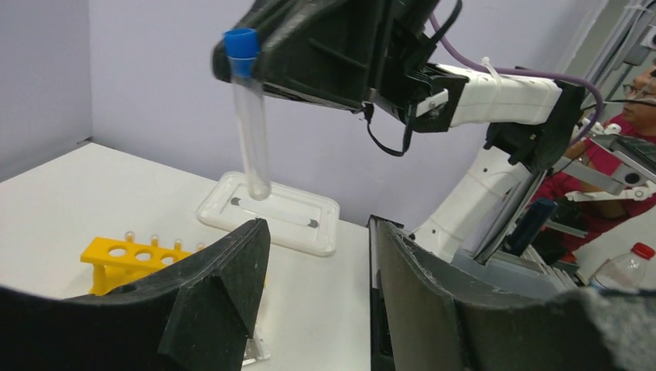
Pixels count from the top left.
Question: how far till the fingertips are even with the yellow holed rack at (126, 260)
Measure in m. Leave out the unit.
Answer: 0.109

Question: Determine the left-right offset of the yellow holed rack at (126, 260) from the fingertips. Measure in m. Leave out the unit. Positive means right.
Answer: -0.255

